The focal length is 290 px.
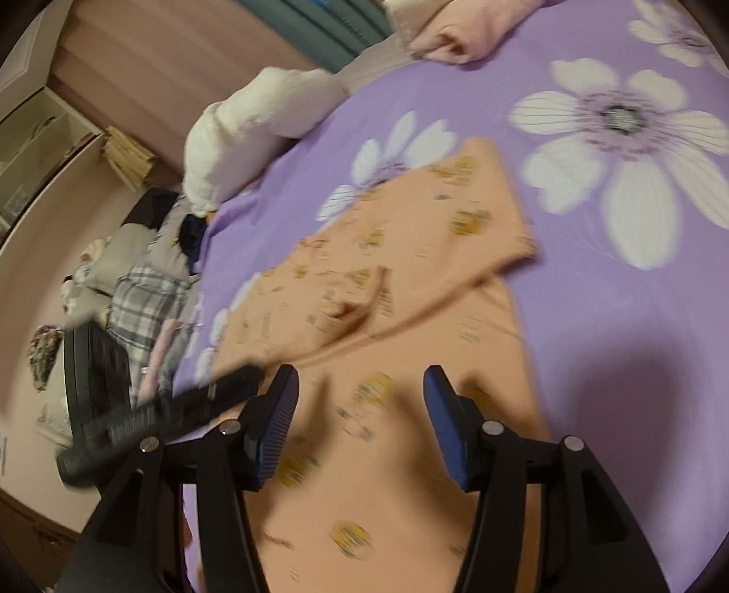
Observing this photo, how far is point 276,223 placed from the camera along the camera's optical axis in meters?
0.516

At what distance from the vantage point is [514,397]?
0.117 meters

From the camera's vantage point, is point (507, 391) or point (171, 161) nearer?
point (507, 391)

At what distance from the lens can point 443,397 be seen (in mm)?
94

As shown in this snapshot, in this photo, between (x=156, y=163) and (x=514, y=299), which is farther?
(x=156, y=163)

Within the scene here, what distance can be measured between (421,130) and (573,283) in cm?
27.9

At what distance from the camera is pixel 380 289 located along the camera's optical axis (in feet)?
0.746

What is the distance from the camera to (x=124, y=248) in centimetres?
103.5

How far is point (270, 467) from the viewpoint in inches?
2.88

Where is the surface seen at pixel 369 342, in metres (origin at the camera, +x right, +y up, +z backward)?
(0.004, -0.034, -0.209)

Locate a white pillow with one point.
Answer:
(248, 132)

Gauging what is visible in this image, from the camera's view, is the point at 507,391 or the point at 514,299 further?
the point at 514,299

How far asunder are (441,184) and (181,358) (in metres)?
0.685

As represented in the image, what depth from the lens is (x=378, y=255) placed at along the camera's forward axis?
0.255 metres

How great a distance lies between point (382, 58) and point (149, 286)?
1.123 meters

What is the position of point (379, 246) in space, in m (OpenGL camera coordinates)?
(0.014, 0.045, -0.260)

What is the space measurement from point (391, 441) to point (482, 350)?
0.074 metres

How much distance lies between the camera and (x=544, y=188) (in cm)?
16.8
